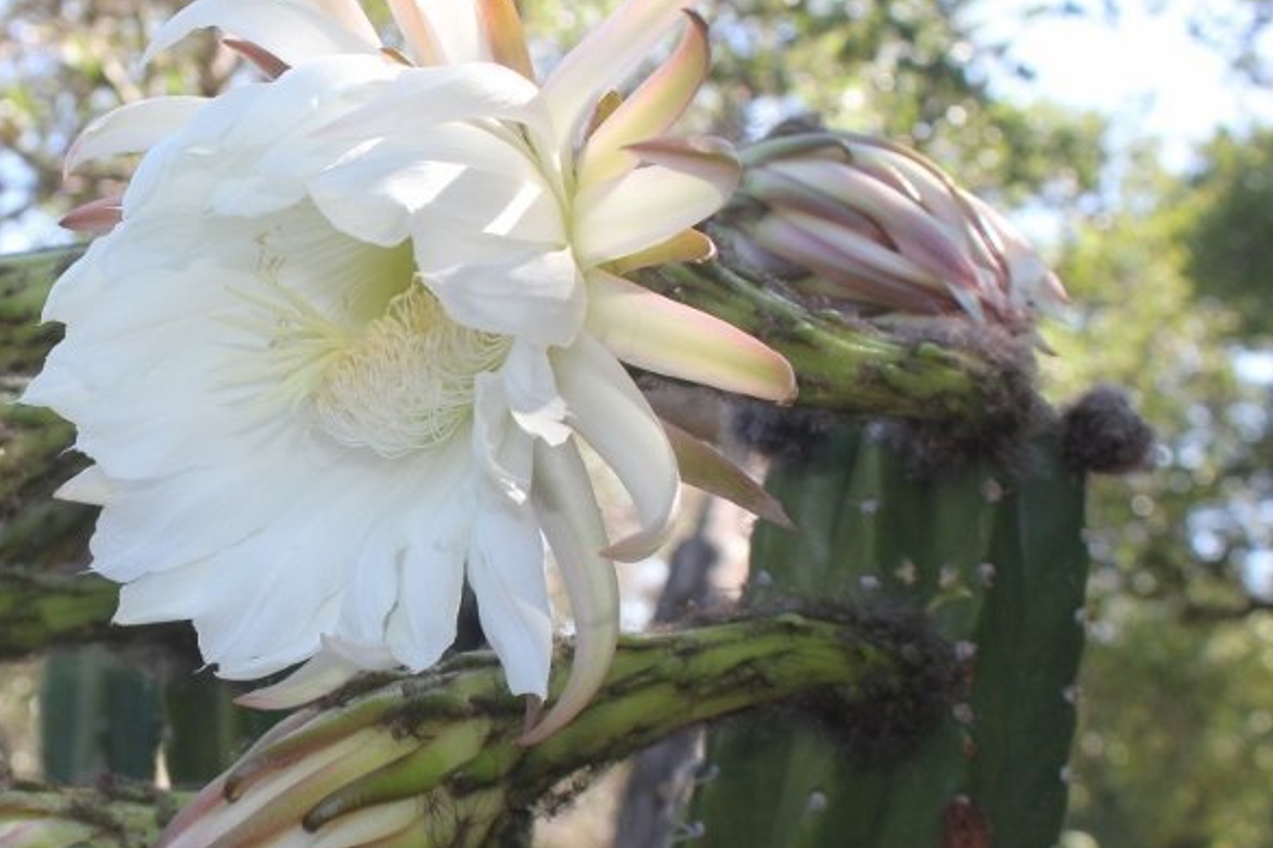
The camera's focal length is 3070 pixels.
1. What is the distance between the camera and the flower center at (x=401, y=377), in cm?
That's 60.2 centimeters.
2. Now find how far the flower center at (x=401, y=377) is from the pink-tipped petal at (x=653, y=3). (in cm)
That's roughly 9.0 centimeters.
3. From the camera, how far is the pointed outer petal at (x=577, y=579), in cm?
It's about 55.3 centimeters away.
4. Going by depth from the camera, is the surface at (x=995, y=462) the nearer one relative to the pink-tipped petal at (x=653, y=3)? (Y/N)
N
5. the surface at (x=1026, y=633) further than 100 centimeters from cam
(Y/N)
N
